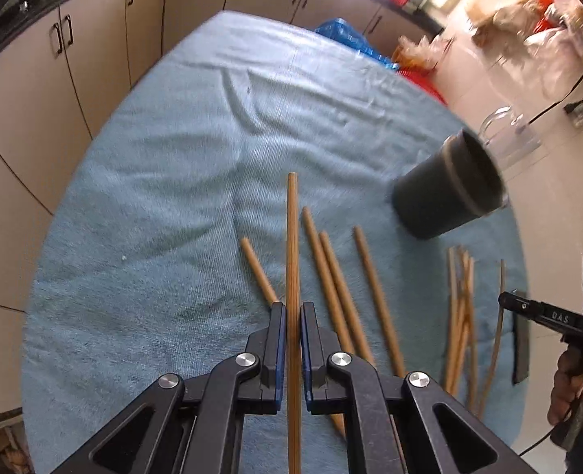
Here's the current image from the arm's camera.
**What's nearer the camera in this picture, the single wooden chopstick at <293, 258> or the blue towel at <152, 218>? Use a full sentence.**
Checking the single wooden chopstick at <293, 258> against the blue towel at <152, 218>, the one with less depth is the single wooden chopstick.

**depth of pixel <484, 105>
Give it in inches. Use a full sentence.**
The depth of pixel <484, 105> is 23.8 inches.

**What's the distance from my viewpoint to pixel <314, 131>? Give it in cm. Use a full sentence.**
From the lens, pixel <314, 131> is about 24.4 centimetres away.

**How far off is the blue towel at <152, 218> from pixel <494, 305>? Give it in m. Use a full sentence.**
The Euclidean distance from pixel <494, 305> to the blue towel at <152, 218> measures 0.416 metres.

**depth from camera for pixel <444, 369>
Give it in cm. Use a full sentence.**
Pixel <444, 369> appears at a camera distance of 19.5 centimetres.

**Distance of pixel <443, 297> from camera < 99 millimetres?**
No.

